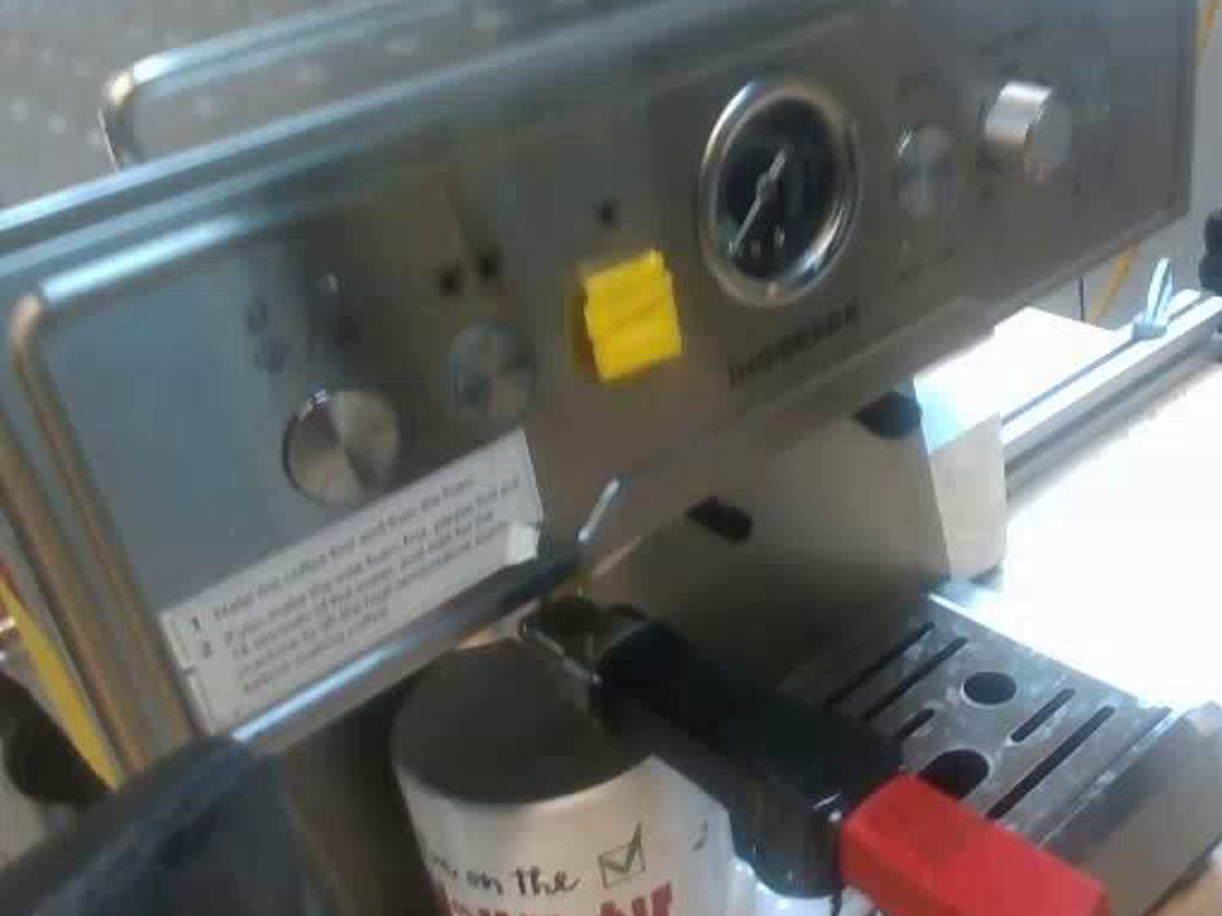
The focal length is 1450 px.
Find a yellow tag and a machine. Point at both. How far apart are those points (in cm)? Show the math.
Yellow tag: pixel (630, 314), depth ~ 26.7 cm
Machine: pixel (718, 235), depth ~ 28.1 cm
Gap in the image plane ~ 2.3 cm
Depth gap = 28.1 - 26.7 = 1.4 cm
Straight-line distance = sqrt(gap in the image plane**2 + depth gap**2) = sqrt(2.3**2 + 1.4**2) = 2.7 cm
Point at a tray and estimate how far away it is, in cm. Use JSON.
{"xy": [1077, 749], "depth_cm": 46.8}
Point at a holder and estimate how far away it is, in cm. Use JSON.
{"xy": [718, 713], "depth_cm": 28.7}
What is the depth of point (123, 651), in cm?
22.4
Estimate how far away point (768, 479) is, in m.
0.483
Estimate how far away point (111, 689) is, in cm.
22.6
